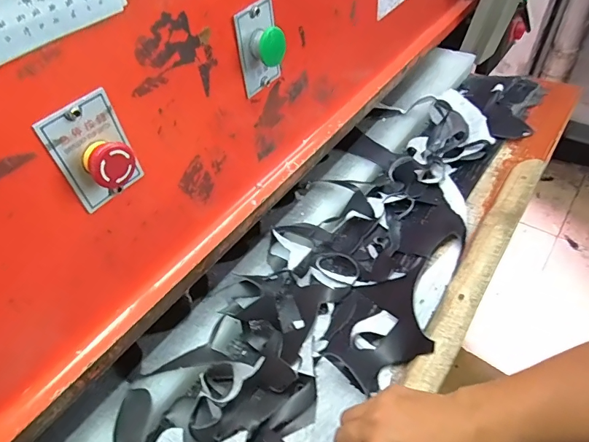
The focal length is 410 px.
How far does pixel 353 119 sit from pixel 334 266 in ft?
0.80

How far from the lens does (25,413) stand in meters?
0.36

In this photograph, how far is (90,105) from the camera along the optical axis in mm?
317

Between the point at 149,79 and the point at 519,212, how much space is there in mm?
474

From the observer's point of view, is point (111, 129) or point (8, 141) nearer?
point (8, 141)

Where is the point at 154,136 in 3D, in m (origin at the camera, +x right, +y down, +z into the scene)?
(-0.129, -0.079, 0.380)

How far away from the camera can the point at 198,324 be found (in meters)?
0.49

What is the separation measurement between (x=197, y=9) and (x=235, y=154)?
6.41 inches

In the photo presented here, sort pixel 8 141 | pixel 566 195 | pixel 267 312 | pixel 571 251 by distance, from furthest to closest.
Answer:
pixel 566 195, pixel 571 251, pixel 267 312, pixel 8 141

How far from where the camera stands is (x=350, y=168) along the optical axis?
0.66m

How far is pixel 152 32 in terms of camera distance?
33.7cm

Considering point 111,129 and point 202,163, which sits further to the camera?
point 202,163

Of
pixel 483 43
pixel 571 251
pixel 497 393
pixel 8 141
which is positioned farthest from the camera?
pixel 571 251

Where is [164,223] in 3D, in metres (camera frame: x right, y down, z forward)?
(-0.137, 0.003, 0.433)

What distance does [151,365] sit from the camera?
1.488 feet

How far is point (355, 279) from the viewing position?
1.788ft

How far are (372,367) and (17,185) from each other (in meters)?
0.38

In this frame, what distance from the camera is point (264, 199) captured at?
1.737 feet

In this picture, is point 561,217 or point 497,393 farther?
point 561,217

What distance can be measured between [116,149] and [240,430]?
0.979ft

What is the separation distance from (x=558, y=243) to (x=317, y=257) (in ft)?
5.26

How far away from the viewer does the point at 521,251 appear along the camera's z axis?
1.77 meters

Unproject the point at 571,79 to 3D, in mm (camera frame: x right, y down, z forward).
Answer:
(1279, -655, 1897)
